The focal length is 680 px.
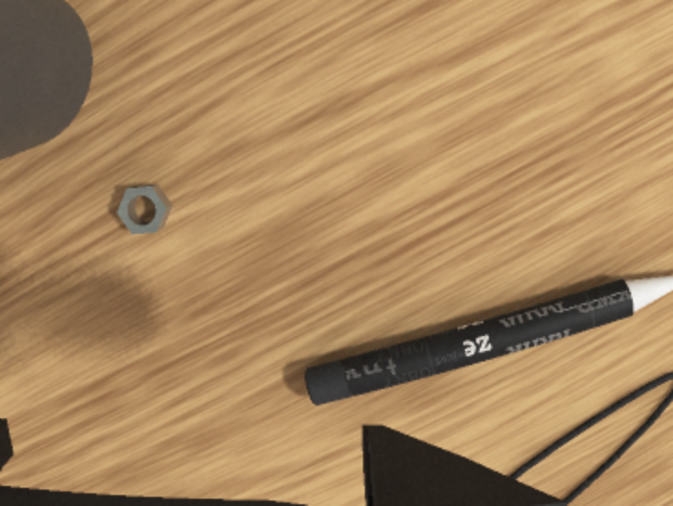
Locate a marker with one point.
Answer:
(484, 338)

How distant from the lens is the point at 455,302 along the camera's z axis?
24.1 cm

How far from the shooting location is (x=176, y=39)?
0.227m

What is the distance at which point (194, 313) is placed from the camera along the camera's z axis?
0.803ft

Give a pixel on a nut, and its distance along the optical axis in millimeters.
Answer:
[132, 216], 233 millimeters

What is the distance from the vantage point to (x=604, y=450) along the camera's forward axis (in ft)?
0.820

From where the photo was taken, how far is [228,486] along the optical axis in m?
0.258
